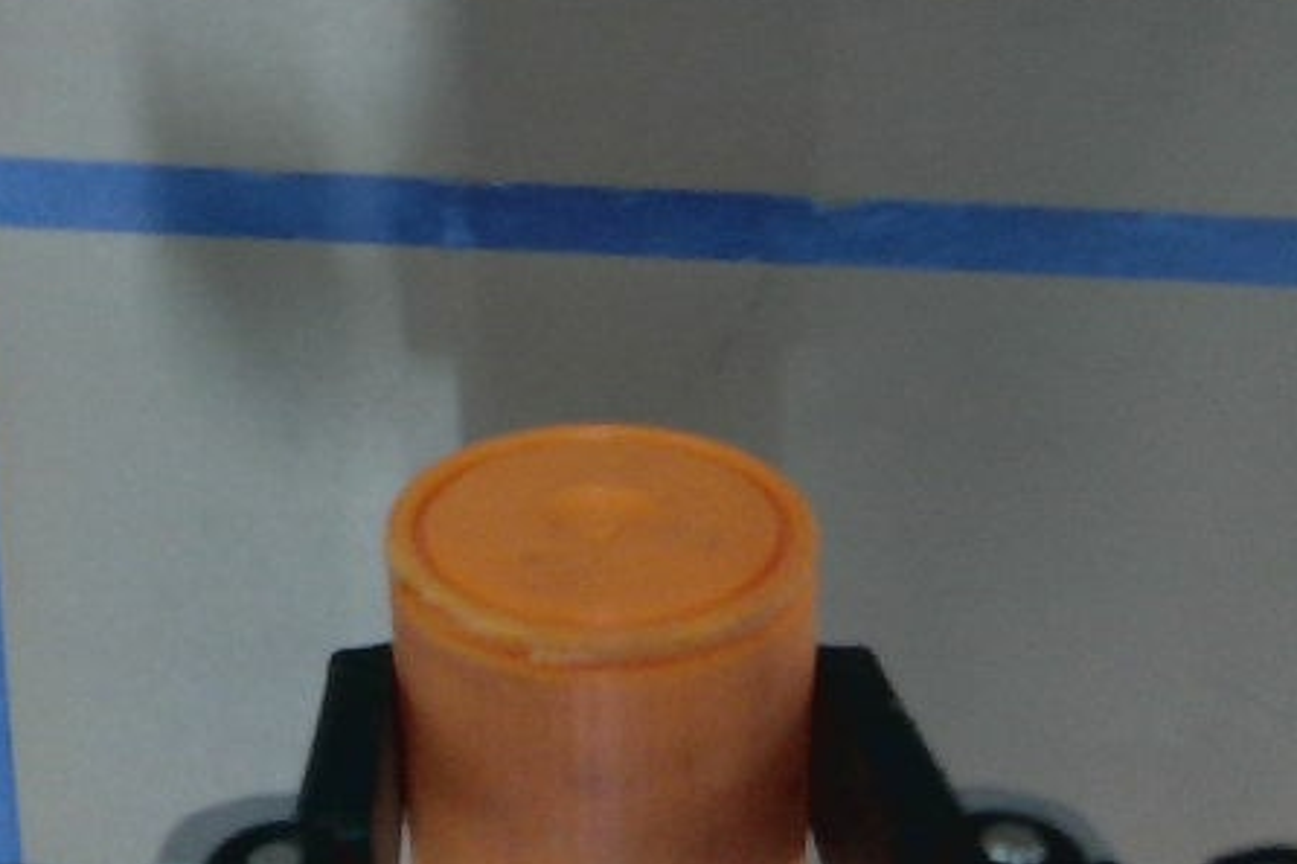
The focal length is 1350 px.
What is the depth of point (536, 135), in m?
0.18
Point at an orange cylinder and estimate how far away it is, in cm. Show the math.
Location: (597, 583)
Edges: (399, 679), (812, 679)
Apparent span = 812 − 399 = 413 px
Physical span ≈ 4.1 cm
Distance from the camera = focal length × physical span / apparent span = 1350 × 4.1 / 413 = 13.4 cm
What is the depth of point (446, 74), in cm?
17.9
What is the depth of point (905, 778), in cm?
11.9
